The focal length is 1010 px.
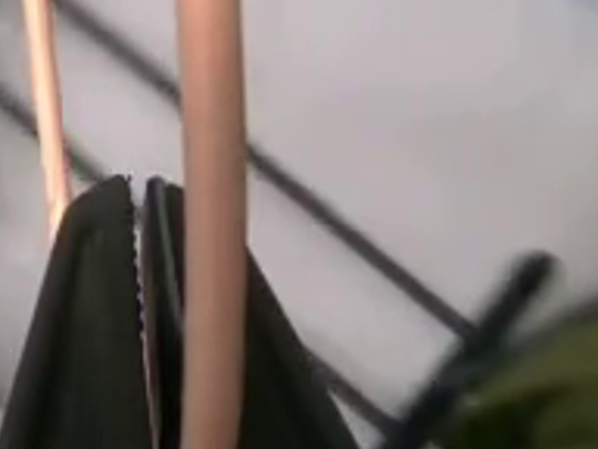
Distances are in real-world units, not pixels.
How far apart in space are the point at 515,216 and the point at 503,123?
4.63 inches

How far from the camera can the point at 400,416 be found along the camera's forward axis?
44.18 inches

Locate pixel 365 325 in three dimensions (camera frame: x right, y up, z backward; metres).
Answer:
(0.066, -0.110, -1.150)

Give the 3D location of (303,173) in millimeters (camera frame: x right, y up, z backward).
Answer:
(-1, 60, -1200)

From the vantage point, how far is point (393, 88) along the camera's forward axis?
49.84 inches

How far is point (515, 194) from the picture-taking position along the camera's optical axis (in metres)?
1.257

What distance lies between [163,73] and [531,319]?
49.1 cm

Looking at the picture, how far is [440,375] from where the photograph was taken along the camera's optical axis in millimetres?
1137

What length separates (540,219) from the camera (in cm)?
125.4

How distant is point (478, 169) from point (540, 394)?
59.4 cm

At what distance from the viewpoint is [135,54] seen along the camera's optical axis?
1194 millimetres

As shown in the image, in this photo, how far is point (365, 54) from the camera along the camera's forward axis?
1274mm

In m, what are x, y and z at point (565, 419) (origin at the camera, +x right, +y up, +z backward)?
(0.159, -0.121, -0.677)

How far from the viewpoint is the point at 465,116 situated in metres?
1.277

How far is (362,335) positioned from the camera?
1.145 m
